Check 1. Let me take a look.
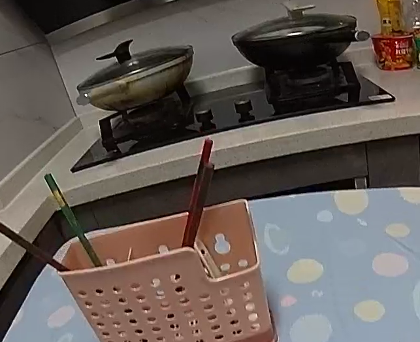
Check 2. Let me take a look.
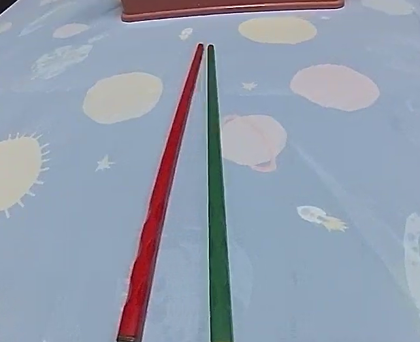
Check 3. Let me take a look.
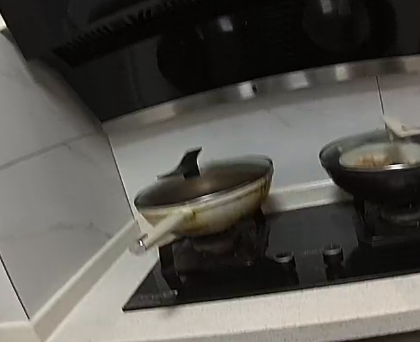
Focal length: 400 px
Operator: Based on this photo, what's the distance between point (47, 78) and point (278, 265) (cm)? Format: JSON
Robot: {"estimate_cm": 74.1}
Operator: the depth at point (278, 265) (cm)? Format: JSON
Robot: {"estimate_cm": 73.6}
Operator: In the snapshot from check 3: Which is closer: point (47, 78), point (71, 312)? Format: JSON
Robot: {"estimate": "point (71, 312)"}
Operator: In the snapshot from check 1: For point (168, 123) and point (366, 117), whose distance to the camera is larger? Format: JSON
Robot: {"estimate": "point (168, 123)"}
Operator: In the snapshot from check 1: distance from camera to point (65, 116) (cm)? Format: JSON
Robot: {"estimate_cm": 132.9}
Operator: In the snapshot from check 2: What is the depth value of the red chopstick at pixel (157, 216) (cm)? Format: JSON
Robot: {"estimate_cm": 16.6}
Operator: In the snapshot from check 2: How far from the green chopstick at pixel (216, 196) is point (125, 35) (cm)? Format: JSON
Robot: {"estimate_cm": 19.3}
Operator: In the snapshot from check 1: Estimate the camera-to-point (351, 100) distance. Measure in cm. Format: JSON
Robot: {"estimate_cm": 86.5}
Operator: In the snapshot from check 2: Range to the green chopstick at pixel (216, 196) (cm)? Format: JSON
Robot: {"estimate_cm": 16.9}
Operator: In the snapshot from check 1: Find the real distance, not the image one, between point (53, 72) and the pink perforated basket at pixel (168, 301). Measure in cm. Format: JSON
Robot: {"estimate_cm": 116.1}
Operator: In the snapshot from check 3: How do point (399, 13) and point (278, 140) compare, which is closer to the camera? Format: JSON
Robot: {"estimate": "point (399, 13)"}
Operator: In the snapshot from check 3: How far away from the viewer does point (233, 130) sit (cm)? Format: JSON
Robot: {"estimate_cm": 115.1}
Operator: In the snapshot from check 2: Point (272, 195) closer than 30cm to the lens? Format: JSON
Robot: {"estimate": true}
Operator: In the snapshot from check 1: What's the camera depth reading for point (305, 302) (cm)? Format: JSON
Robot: {"estimate_cm": 43.4}
